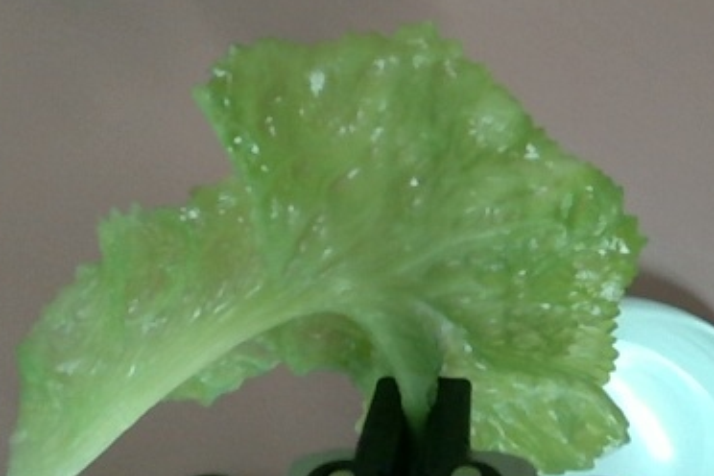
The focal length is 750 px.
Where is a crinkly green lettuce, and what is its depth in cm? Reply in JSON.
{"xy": [400, 229], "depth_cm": 14.9}
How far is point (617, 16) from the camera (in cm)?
33.7
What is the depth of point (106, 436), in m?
0.150
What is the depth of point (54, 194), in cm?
32.9
